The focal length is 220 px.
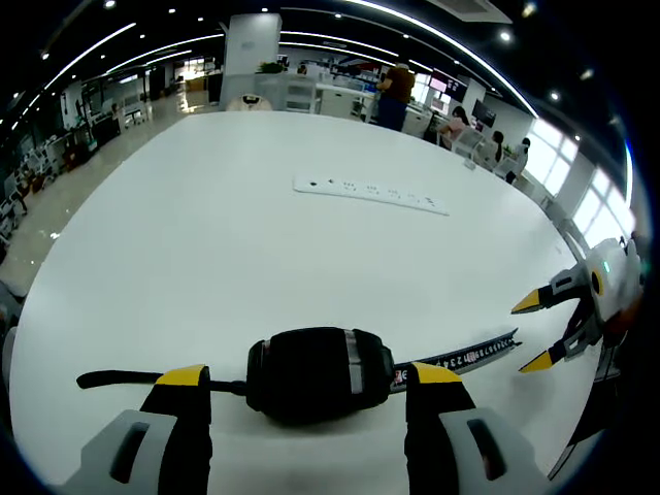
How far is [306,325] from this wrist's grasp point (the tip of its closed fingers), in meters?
0.071

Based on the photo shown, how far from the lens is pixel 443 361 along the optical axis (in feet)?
0.542

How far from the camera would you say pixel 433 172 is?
1.658 ft

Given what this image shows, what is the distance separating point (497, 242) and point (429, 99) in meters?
3.452

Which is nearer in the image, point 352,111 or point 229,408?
point 229,408

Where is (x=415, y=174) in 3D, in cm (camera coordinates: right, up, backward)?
(23.6, 20.6, -45.5)

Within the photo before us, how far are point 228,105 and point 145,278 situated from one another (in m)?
1.376

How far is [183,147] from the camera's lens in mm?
394

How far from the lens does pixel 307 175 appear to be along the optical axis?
35.2cm

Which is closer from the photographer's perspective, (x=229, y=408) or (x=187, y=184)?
(x=229, y=408)

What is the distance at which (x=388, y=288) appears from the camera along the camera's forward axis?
225 mm

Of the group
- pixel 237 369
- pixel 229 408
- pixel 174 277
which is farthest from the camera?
pixel 174 277

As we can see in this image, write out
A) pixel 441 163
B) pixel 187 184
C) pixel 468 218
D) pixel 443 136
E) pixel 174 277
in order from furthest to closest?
pixel 443 136 > pixel 441 163 > pixel 468 218 > pixel 187 184 > pixel 174 277

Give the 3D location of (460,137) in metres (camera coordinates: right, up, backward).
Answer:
(1.819, 1.556, -1.980)

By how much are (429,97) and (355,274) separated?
3700 mm

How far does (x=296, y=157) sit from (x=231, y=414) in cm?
42.1

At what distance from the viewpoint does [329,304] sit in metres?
0.202

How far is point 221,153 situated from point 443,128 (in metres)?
2.989

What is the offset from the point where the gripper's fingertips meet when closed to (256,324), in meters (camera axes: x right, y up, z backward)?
(-0.055, 0.005, -0.063)

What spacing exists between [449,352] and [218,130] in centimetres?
67.7

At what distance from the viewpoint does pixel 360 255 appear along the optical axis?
250 mm

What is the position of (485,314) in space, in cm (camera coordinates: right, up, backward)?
(22.5, -7.0, -22.1)

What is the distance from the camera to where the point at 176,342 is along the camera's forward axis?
15.2cm

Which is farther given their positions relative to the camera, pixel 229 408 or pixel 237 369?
pixel 237 369

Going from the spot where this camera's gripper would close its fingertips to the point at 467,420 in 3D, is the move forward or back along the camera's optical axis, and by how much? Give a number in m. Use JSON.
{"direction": "back", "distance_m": 0.067}

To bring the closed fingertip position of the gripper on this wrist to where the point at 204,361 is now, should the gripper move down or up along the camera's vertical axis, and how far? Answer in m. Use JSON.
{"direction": "down", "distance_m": 0.023}

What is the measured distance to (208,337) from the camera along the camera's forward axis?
0.162m
